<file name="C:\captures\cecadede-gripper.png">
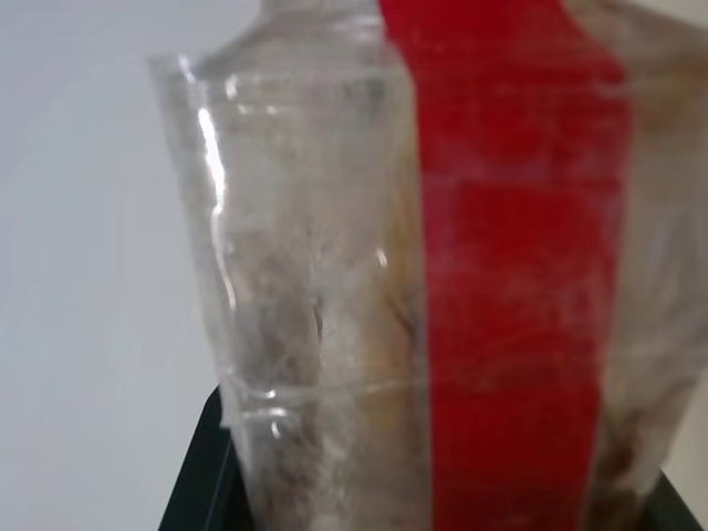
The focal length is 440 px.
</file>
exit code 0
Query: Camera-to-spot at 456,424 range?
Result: Approximately 0.075m.
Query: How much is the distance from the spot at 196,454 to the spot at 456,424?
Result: Approximately 0.043m.
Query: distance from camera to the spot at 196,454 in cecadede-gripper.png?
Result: Approximately 0.068m.
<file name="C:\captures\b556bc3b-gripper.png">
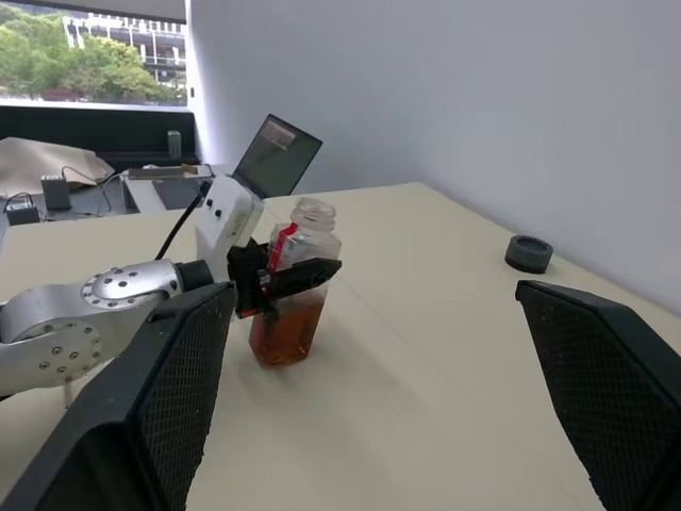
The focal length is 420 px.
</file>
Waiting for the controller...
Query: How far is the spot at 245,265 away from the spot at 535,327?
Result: Approximately 0.259m.
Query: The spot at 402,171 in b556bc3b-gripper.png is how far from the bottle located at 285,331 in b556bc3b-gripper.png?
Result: Approximately 0.667m.
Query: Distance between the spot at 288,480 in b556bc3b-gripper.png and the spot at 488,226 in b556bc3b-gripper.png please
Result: Approximately 0.596m.
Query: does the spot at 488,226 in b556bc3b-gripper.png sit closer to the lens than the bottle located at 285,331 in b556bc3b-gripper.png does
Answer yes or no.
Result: No.
